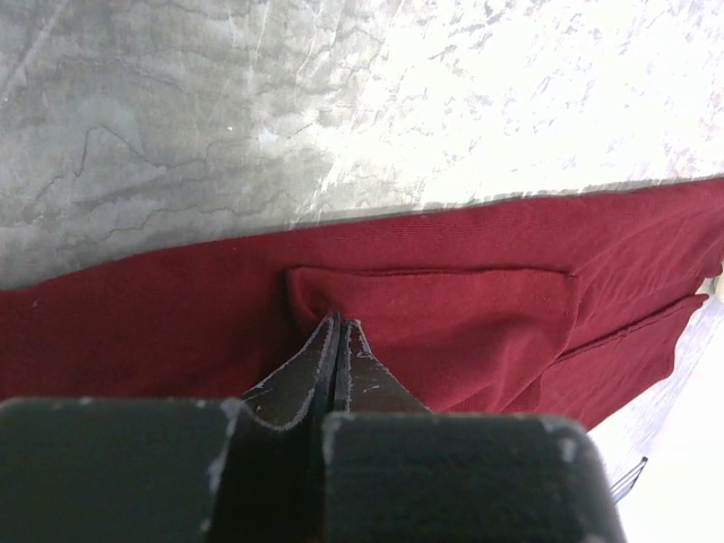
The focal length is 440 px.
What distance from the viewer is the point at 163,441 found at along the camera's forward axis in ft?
0.104

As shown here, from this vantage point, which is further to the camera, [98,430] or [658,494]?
[658,494]

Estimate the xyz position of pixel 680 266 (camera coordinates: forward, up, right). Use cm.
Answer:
(39.4, 0.7, 28.8)

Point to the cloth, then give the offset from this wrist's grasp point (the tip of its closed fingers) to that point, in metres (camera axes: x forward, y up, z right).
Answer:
(475, 329), offset (0.058, -0.008, 0.060)

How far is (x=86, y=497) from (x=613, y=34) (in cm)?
25.3

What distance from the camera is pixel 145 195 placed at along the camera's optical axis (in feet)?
0.367

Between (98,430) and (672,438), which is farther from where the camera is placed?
(672,438)

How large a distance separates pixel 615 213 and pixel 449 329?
13.8cm

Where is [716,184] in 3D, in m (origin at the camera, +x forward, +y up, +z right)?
(0.365, 0.075, 0.297)

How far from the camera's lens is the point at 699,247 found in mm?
406

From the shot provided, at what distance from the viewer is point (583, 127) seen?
0.219 metres

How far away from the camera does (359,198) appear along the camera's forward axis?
0.154 m

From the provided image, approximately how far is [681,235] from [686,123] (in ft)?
0.354

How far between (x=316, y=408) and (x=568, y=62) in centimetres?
19.0

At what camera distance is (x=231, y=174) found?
12.3 centimetres

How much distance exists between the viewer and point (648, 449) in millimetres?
805

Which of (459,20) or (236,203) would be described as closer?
(236,203)

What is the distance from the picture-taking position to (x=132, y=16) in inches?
3.74
